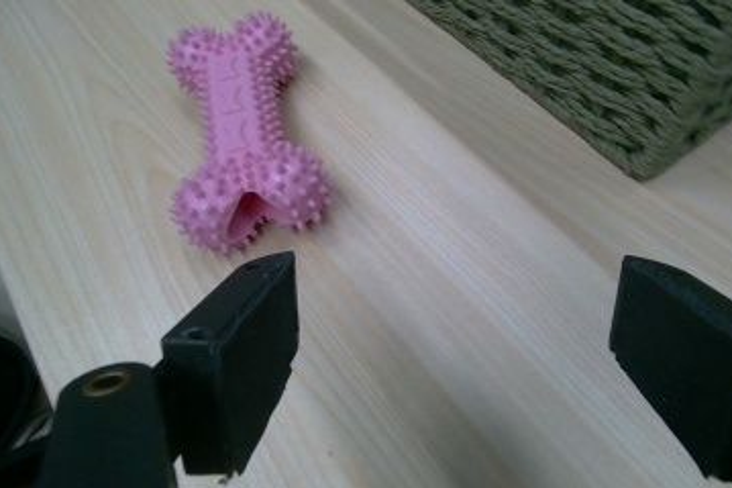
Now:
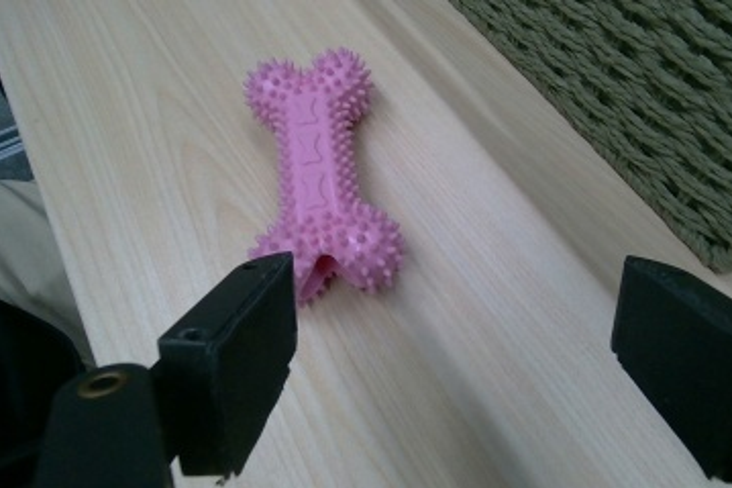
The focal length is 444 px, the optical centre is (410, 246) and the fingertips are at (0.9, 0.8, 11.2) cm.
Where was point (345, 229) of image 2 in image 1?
[266, 164]
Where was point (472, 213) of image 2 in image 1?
[400, 153]
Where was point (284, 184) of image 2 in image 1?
[207, 135]
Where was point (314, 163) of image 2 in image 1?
[235, 112]
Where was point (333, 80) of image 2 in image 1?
[252, 39]
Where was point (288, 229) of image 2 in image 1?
[210, 172]
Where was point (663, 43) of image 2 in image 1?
out of view
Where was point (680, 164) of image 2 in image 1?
[587, 76]
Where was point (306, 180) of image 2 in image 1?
[228, 127]
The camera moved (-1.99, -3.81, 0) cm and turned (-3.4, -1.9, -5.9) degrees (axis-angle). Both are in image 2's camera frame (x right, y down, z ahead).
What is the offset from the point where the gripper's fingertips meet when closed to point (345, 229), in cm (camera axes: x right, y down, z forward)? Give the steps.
Same point in image 1: (266, 164)
Lens distortion: small
Without the rotation = (266, 164) rotated by (3.4, 1.9, 5.9) degrees = (291, 124)
Disparity in y = 124 − 229 = -105 px
Pixels from centre = 124 − 246 = -122 px
Depth = (focal length × move down − pixels from centre × move ahead) / disparity = (444 × (-3.81) − (-122) × 0) / (-105) = (-1691.64 − 0) / (-105) = -1691.64 / (-105) = 16.1 cm
Right of the camera = (x − centre x) × depth / focal length = (345 − 410) × 16.1 / 444 = -2.4 cm
Down from the camera = (y − centre y) × depth / focal length = (229 − 246) × 16.1 / 444 = -0.6 cm
From the fingertips = (right, down, depth) − fingertips = (-2.4, -0.6, 16.1) − (0.9, 0.8, 11.2) = (-3.3, -1.4, 4.9) cm
Would closing now pinch that exact spot? no
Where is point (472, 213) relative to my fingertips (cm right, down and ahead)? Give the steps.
Same point in image 1: (400, 153)
Lens distortion: small
Without the rotation = (400, 153) rotated by (3.4, 1.9, 5.9) degrees = (426, 125)
Disparity in y = 125 − 213 = -88 px
Pixels from centre = 125 − 246 = -121 px
Depth = (focal length × move down − pixels from centre × move ahead) / disparity = (444 × (-3.81) − (-121) × 0) / (-88) = (-1691.64 − 0) / (-88) = -1691.64 / (-88) = 19.2 cm
Right of the camera = (x − centre x) × depth / focal length = (472 − 410) × 19.2 / 444 = 2.7 cm
Down from the camera = (y − centre y) × depth / focal length = (213 − 246) × 19.2 / 444 = -1.4 cm
From the fingertips = (right, down, depth) − fingertips = (2.7, -1.4, 19.2) − (0.9, 0.8, 11.2) = (1.8, -2.2, 8.0) cm
Would closing now pinch that exact spot? no
